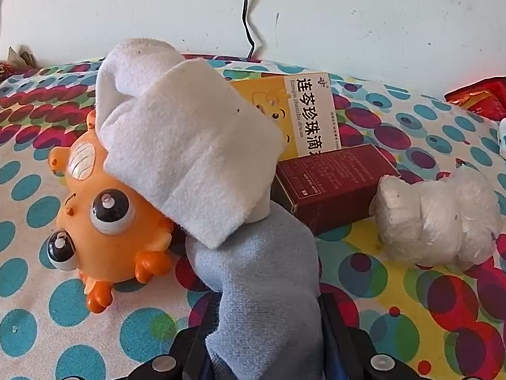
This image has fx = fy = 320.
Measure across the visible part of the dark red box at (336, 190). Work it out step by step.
Actual span ≈ 3.7 cm
Edge pixels: (328, 151), (343, 225)
Span in pixels = √((343 - 328)² + (225 - 151)²) = 76 px
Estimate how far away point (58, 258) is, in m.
0.10
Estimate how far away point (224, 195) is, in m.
0.09
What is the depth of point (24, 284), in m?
0.12
